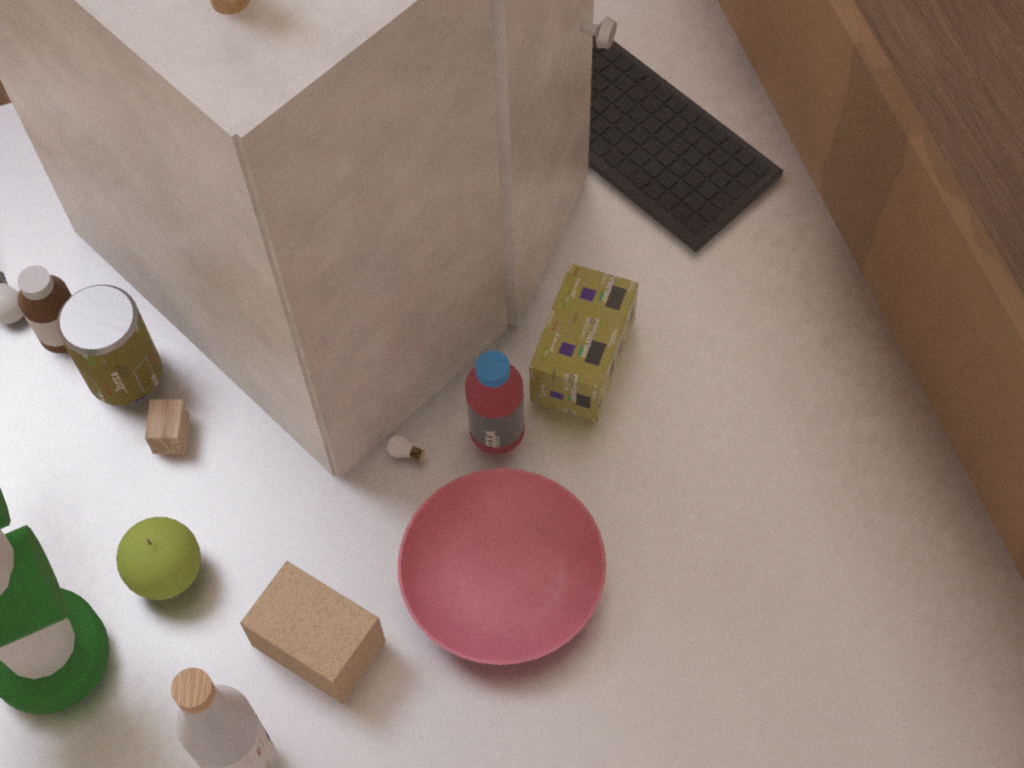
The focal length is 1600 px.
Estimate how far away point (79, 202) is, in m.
1.51
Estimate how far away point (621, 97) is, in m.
1.67
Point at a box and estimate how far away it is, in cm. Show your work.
Location: (583, 342)
Endpoints: (558, 409), (607, 274)
Size in pixels = √((607 − 558)² + (409 − 274)²) = 144 px
True size ≈ 13.5 cm
Distance from the camera = focal length × true size / size in pixels = 1600 × 13.5 / 144 = 150.0 cm
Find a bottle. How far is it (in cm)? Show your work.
Location: (495, 403)
Endpoints: (466, 403), (523, 400)
Size in pixels = √((523 − 466)² + (403 − 400)²) = 57 px
True size ≈ 5.1 cm
Distance from the camera = focal length × true size / size in pixels = 1600 × 5.1 / 57 = 143.2 cm
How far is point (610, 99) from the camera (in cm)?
166.9
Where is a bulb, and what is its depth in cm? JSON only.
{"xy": [404, 448], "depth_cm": 148.9}
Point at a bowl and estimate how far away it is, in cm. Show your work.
Location: (501, 566)
Endpoints: (430, 637), (573, 494)
Size in pixels = √((573 − 430)² + (637 − 494)²) = 202 px
True size ≈ 18.2 cm
Distance from the camera = focal length × true size / size in pixels = 1600 × 18.2 / 202 = 144.2 cm
